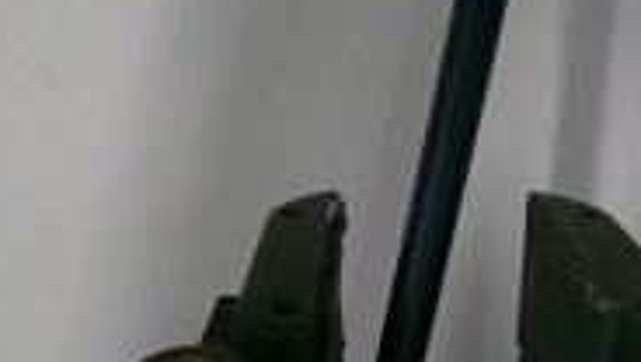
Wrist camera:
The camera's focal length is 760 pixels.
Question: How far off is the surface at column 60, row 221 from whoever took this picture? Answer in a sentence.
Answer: The surface at column 60, row 221 sits 0.164 metres from the camera.

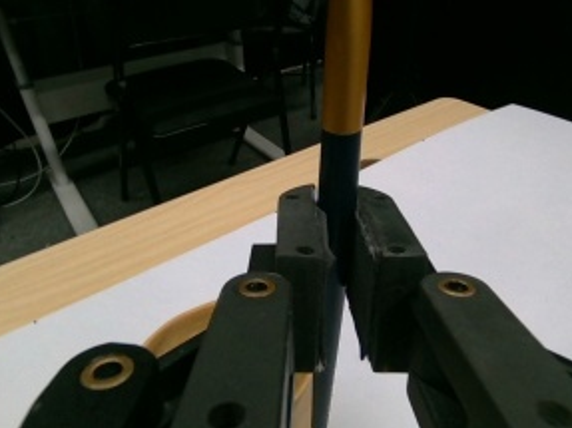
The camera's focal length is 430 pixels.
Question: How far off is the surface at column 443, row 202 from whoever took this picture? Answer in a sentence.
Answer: The surface at column 443, row 202 sits 0.390 metres from the camera.

